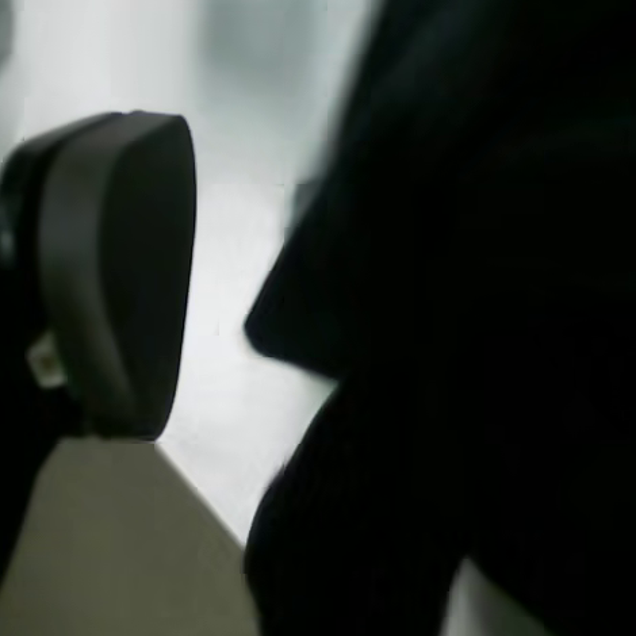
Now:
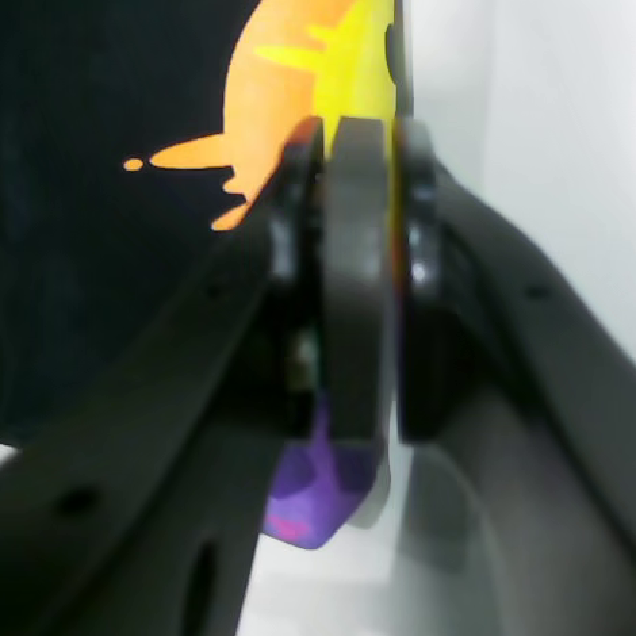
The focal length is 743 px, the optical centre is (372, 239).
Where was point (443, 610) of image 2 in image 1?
out of view
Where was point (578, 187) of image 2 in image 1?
out of view
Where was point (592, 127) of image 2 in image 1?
out of view
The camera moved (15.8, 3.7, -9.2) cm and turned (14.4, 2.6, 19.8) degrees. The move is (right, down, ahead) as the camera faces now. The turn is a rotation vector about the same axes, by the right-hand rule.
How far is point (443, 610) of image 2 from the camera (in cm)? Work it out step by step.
Match in image 1: out of view, so can't triangulate
Depth by eye: about 19.6 cm
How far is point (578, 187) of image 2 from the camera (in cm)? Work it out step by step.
Match in image 1: out of view, so can't triangulate
Depth by eye: about 18.0 cm
